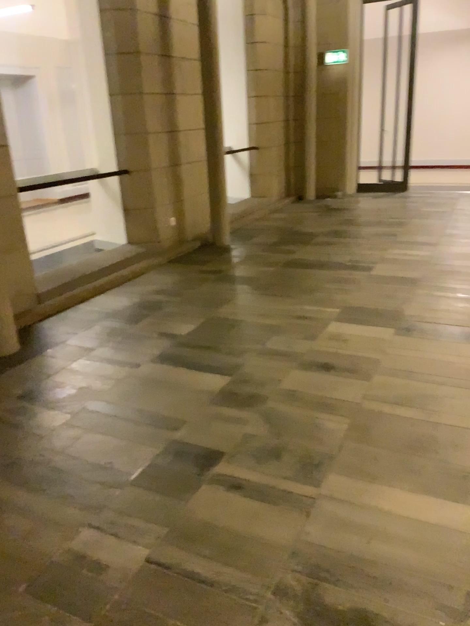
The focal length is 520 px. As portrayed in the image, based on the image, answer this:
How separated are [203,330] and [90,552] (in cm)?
205

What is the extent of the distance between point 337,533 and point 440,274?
3.41 meters

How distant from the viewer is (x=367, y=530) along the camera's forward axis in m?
1.90

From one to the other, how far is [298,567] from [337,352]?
1.73 m

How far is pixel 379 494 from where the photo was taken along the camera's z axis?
6.80 feet

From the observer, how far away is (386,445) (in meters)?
2.38

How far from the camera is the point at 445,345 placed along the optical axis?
337 cm

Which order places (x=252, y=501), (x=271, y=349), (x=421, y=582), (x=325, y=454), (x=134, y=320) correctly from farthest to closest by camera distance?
1. (x=134, y=320)
2. (x=271, y=349)
3. (x=325, y=454)
4. (x=252, y=501)
5. (x=421, y=582)

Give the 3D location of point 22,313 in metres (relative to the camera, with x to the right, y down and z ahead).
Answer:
(-1.68, 0.05, 4.14)

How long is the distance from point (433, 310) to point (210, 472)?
7.90ft

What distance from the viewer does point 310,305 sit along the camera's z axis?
13.6 ft

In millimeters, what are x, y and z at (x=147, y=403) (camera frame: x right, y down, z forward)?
(-471, 527, 2830)

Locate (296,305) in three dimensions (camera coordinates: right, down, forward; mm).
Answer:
(493, -4, 4145)

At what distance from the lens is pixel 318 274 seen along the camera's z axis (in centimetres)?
489

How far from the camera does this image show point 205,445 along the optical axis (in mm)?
2453

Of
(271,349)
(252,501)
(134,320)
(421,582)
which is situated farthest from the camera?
(134,320)

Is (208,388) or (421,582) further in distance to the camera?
(208,388)

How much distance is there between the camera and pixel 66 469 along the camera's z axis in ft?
7.56

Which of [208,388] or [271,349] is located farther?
[271,349]

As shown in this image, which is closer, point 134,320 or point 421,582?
point 421,582

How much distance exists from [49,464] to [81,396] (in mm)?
615

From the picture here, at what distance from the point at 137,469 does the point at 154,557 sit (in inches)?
20.5

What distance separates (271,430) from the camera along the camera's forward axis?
254cm
